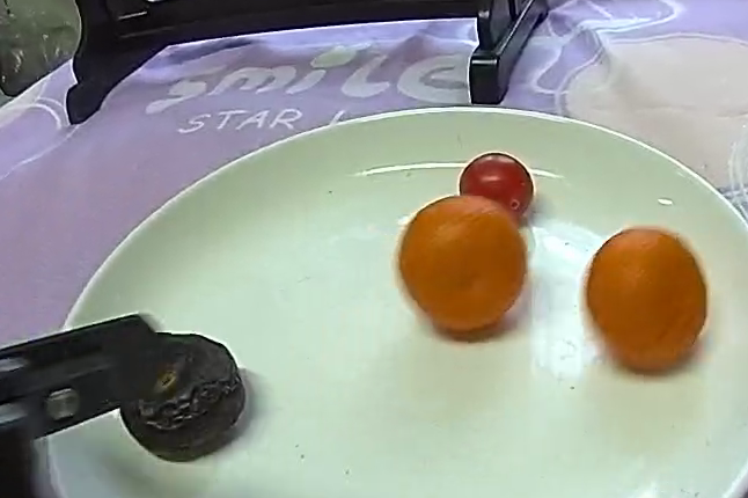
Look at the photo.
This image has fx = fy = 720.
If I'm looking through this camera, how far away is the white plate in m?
About 0.211 metres

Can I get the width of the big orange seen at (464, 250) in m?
About 0.045 metres

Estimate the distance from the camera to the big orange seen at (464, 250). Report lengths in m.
About 0.236 metres

